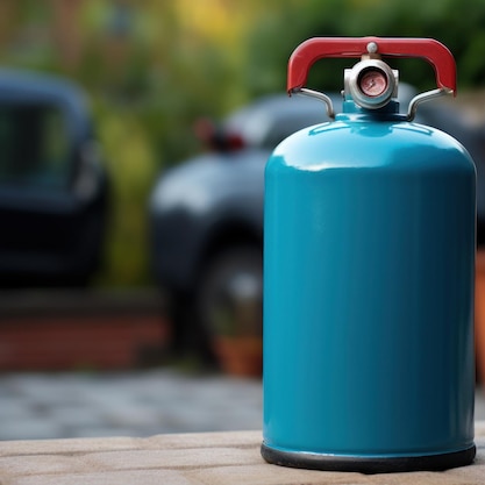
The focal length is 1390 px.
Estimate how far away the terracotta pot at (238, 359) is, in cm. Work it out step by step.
Edge pixels: (215, 351), (262, 351)
Physical span ≈ 27.5 cm
Span in pixels = 262 − 215 = 47 px
Distance = focal length × physical span ÷ span in pixels = 1390 × 27.5 ÷ 47 = 813.3 cm
